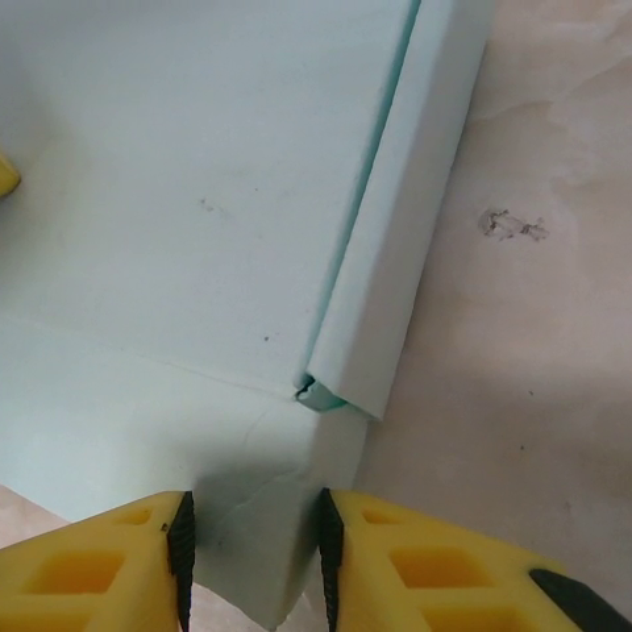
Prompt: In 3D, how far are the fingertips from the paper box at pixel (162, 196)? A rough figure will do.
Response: 7 centimeters.

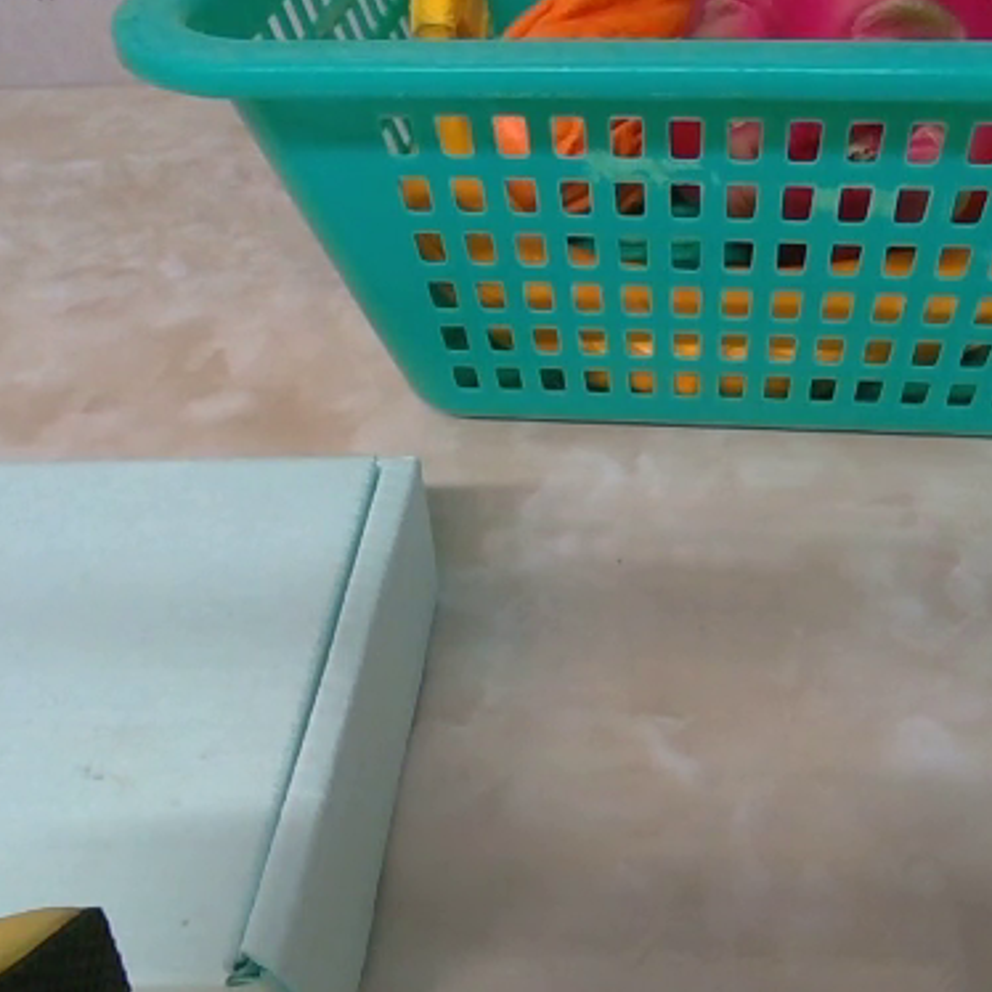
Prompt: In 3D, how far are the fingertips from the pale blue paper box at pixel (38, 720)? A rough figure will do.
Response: 11 centimeters.

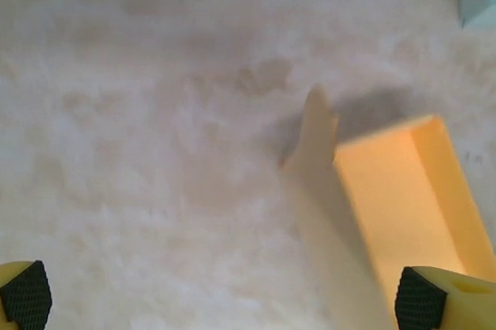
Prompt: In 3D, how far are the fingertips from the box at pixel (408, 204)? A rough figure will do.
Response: 25 centimeters.

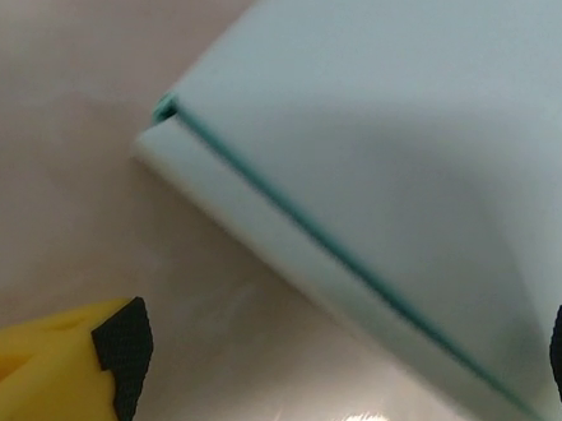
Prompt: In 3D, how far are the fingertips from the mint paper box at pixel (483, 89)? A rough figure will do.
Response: 5 centimeters.

